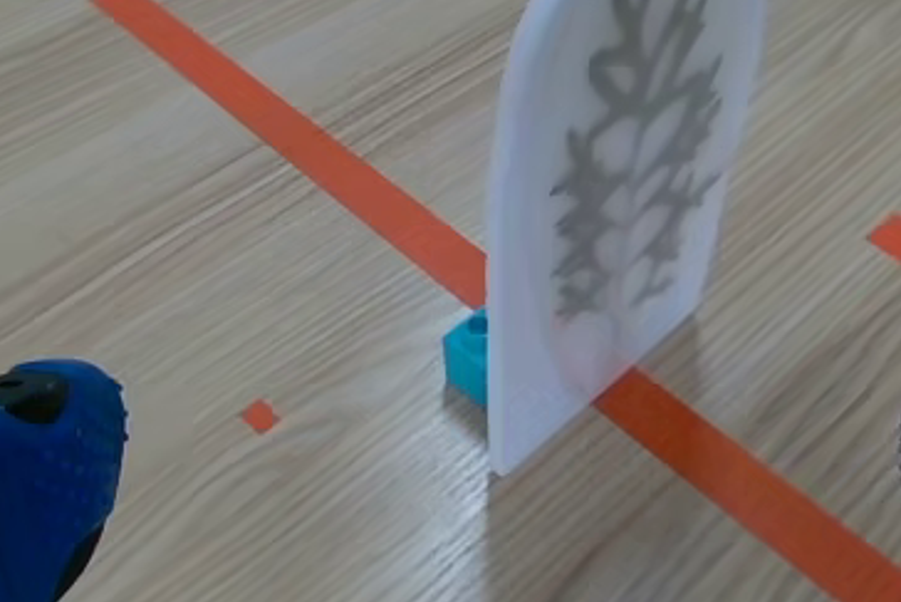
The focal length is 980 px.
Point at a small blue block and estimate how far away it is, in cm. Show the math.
Position in the image: (466, 357)
Opposite edges: (465, 318), (465, 397)
Span in the image = 397 - 318 = 79 px
Real span ≈ 2.4 cm
Depth = focal length × real span / span in the image = 980 × 2.4 / 79 = 29.8 cm
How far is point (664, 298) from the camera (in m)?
0.283
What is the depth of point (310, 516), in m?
0.267
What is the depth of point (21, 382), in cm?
10.1
